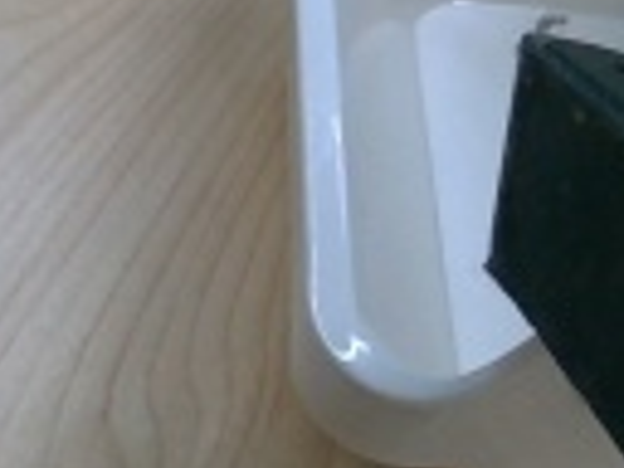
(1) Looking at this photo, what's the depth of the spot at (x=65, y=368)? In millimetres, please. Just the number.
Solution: 183
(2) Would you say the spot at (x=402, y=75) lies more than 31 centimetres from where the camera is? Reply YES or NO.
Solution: NO
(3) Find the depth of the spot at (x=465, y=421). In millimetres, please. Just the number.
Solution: 148
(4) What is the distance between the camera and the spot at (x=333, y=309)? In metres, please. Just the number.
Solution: 0.147
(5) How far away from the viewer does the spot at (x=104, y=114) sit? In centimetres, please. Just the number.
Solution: 21.7
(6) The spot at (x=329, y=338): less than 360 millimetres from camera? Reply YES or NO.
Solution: YES
